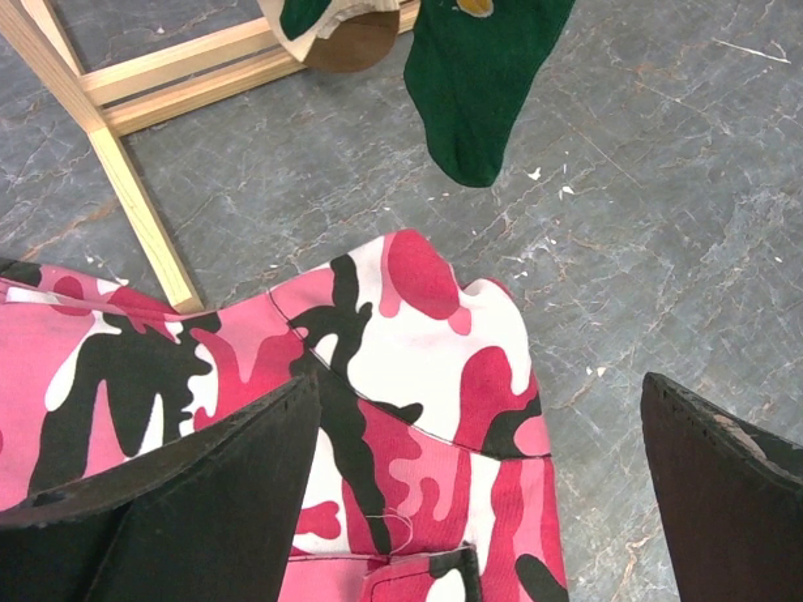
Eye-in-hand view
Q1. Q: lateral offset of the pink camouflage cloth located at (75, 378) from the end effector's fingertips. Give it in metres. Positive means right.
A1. -0.191

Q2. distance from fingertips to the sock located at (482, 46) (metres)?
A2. 0.118

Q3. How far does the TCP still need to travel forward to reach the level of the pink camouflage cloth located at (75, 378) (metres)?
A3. 0.066

